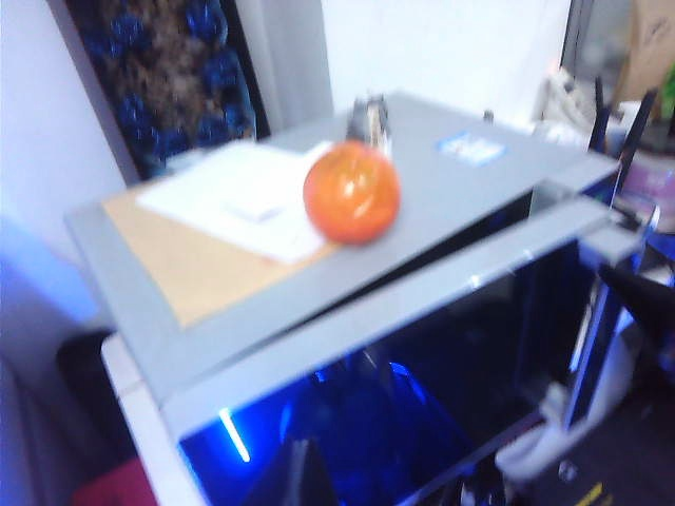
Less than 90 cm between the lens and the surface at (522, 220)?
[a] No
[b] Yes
[b]
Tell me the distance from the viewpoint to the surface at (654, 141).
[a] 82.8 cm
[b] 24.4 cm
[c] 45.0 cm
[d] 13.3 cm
[a]
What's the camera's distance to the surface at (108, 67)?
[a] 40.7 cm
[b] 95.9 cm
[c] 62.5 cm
[c]
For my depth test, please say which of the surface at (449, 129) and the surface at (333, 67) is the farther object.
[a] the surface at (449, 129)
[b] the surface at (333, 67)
[b]
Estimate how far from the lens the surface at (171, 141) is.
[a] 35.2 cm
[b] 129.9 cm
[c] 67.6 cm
[c]
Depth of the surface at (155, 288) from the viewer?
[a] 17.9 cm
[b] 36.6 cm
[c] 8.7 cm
[b]
